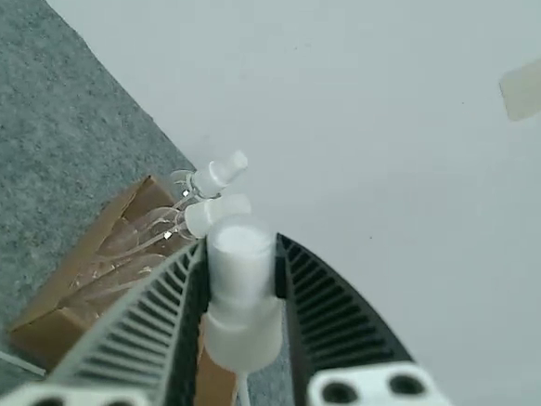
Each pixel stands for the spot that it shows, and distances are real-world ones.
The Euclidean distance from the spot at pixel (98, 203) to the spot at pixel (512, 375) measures 65.6cm.
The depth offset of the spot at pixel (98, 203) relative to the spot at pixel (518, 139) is -12.3cm.
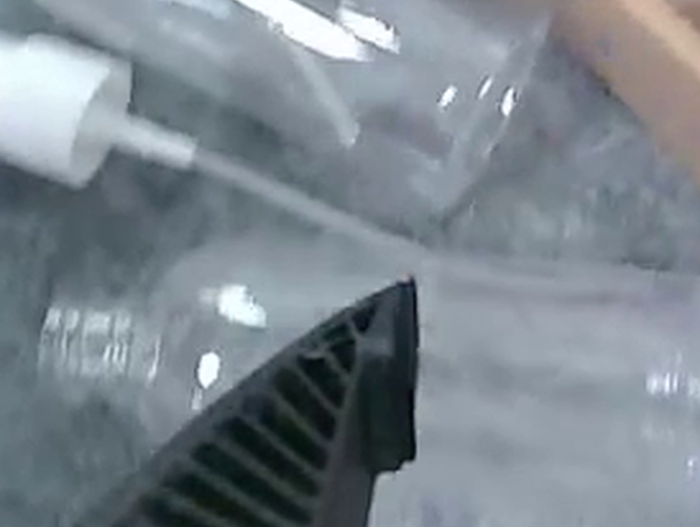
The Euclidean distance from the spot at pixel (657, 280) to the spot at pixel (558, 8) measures 5.8cm.
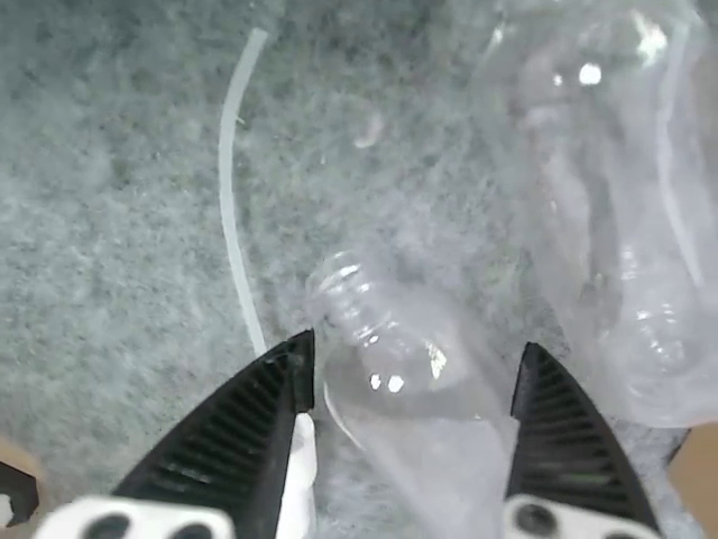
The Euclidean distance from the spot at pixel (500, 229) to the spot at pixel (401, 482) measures 9.4cm.
